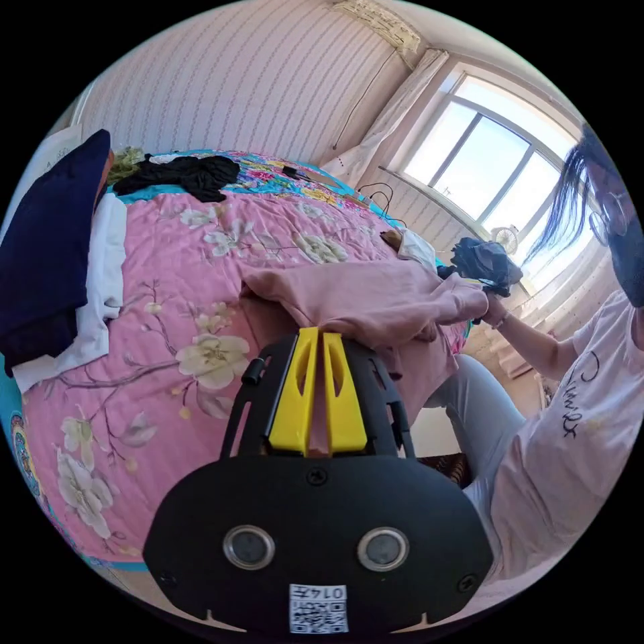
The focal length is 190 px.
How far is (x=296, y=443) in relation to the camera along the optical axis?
0.197ft

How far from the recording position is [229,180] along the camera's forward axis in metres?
0.57

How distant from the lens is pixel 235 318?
0.26 m

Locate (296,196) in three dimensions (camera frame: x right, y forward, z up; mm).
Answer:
(-114, 667, 551)

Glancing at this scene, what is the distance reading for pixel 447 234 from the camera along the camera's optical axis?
4.287 feet

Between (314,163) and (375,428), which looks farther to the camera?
(314,163)

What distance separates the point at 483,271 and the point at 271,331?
798 mm

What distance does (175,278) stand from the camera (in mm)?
248

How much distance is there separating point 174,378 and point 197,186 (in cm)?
65.4

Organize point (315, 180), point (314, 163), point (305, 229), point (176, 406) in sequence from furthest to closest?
1. point (314, 163)
2. point (315, 180)
3. point (305, 229)
4. point (176, 406)

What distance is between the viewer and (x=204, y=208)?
38.8cm

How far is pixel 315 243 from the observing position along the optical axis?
1.626ft

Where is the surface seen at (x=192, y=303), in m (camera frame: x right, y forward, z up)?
(-0.194, 0.238, 0.039)

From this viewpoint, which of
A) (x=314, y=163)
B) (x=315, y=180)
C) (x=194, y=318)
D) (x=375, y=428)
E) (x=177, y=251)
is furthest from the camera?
(x=314, y=163)

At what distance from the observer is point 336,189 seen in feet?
3.52

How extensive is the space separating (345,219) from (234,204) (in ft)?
1.46

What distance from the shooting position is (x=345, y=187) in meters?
1.23

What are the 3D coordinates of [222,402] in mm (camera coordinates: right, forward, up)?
(-117, 191, -84)

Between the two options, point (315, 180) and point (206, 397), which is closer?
point (206, 397)

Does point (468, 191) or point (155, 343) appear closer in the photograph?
point (155, 343)

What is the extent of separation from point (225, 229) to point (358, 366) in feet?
1.52

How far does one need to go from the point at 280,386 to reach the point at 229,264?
1.075 ft

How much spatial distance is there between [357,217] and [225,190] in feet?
1.97
